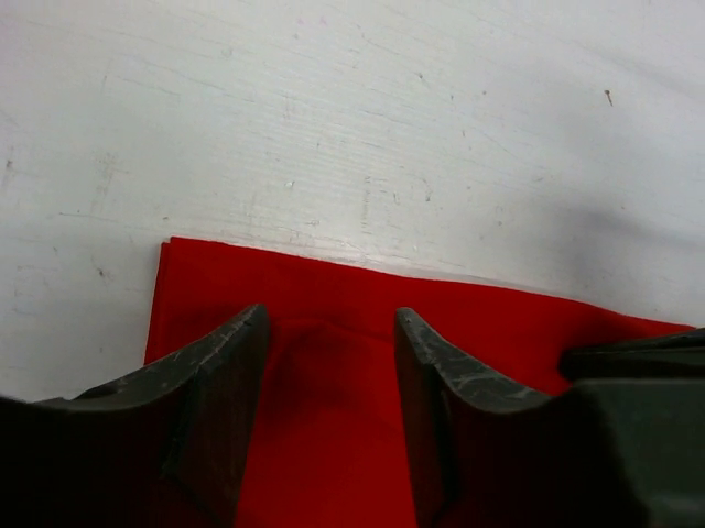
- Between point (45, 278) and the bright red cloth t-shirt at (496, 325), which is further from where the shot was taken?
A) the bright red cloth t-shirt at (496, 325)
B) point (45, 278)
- A
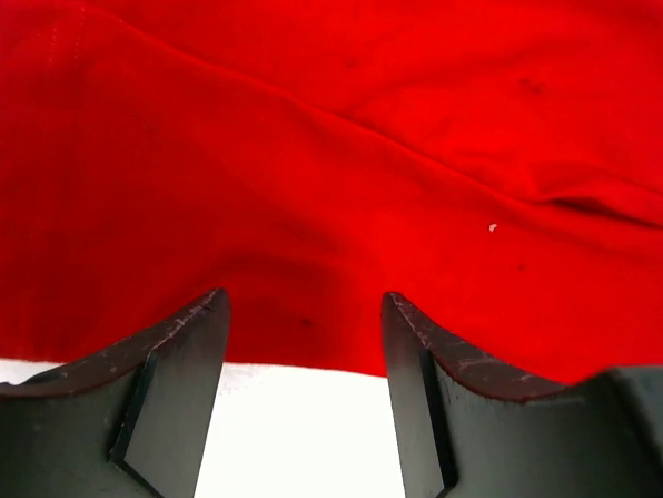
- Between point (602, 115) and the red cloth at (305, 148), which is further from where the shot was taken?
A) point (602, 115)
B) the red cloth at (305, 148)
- A
